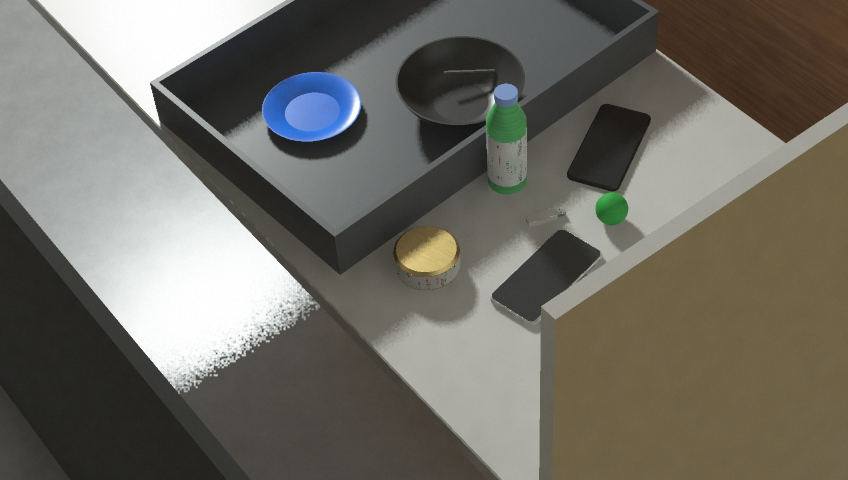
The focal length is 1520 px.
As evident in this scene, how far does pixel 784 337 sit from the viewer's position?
5.771 ft

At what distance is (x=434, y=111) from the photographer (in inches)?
83.96

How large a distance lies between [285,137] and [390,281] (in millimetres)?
290

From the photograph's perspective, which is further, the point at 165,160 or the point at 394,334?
the point at 165,160

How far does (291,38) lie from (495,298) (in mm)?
578

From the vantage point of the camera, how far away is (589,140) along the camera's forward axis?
6.819ft

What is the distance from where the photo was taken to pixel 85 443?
2395 mm

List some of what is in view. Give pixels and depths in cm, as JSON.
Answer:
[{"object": "phone", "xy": [609, 147], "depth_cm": 206.8}, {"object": "ball", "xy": [611, 208], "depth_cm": 195.5}]

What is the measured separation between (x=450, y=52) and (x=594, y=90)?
0.698 ft

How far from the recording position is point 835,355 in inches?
74.94

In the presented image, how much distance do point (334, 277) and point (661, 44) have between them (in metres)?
0.77

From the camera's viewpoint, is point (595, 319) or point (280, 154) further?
point (280, 154)

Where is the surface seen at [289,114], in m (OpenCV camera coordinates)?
(-0.190, -0.177, 2.144)

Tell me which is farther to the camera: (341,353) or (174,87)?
(341,353)

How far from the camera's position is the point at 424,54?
2.16 m

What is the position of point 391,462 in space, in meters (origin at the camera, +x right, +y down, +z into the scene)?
(-0.060, 0.411, 2.807)

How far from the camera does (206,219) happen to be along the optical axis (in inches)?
127.19

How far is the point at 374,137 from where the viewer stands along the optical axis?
83.11 inches
